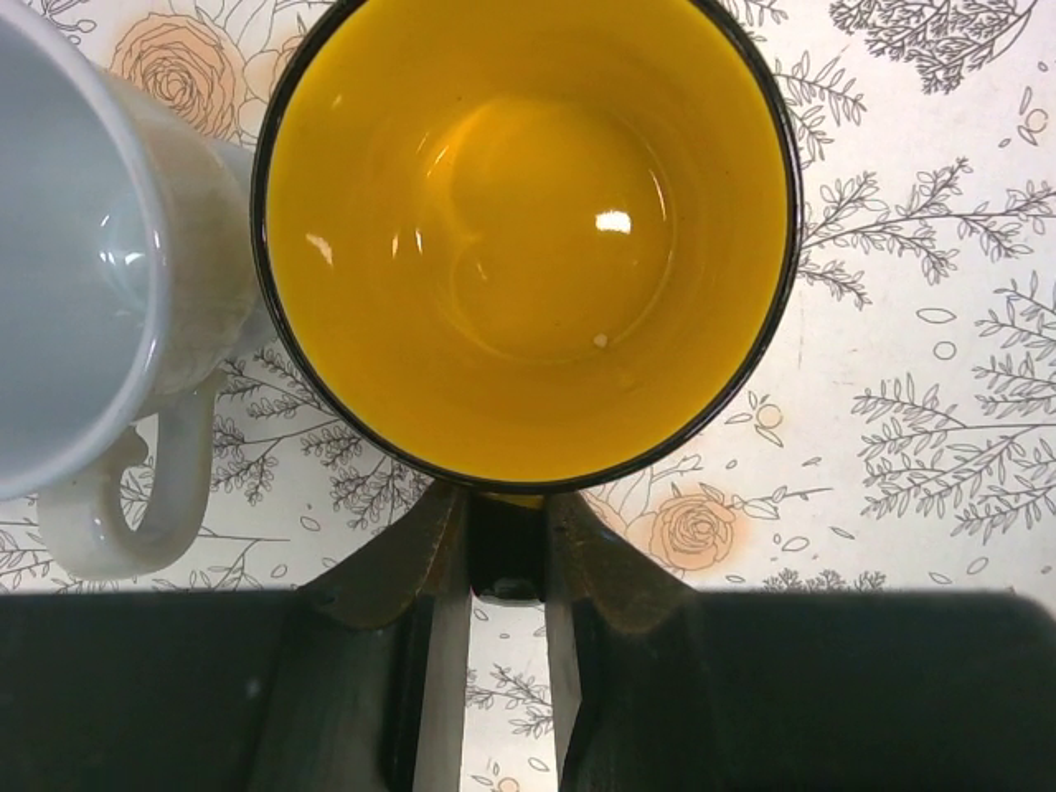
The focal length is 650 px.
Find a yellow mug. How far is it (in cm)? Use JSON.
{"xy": [525, 205], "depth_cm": 16.2}
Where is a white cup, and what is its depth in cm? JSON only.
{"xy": [129, 292], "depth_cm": 18.7}
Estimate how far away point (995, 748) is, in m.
0.030
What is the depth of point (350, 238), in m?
0.126
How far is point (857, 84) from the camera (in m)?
0.179
